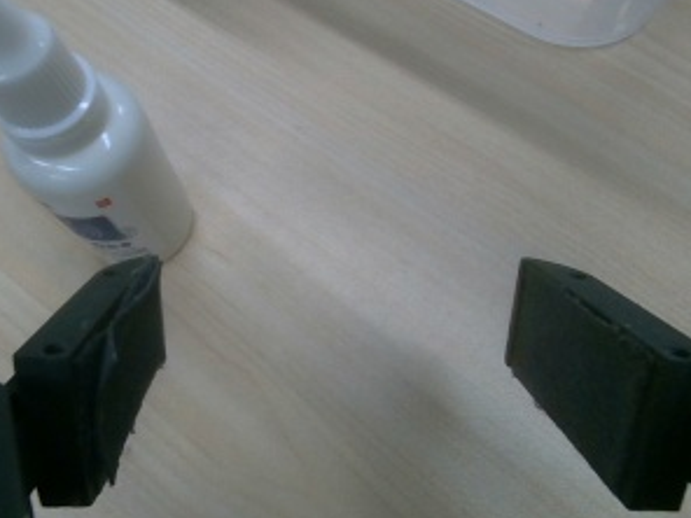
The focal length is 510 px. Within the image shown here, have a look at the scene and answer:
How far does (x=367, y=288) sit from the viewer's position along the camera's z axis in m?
0.144

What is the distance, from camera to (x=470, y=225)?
0.498 feet

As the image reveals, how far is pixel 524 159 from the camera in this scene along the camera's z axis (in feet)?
0.524

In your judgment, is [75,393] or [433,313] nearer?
[75,393]

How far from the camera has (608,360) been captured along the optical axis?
0.077 meters

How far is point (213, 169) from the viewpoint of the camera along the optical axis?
0.499ft

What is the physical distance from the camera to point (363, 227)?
14.9 cm

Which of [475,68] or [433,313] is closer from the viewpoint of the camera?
[433,313]

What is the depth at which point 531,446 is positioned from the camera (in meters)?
0.133

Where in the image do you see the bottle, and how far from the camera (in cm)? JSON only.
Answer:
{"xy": [75, 148], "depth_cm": 9.1}

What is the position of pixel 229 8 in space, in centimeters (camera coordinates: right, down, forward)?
(-4.1, -8.8, 17.3)

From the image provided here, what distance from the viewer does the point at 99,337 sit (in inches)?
2.59

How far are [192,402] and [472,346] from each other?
7.6cm

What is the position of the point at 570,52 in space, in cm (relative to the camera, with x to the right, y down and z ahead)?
(7.3, -6.8, 17.4)

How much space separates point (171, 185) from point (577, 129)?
124 millimetres

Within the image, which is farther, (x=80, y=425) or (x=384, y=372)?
(x=384, y=372)

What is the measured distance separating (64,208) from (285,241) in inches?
2.45

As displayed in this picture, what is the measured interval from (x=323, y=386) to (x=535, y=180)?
88 mm
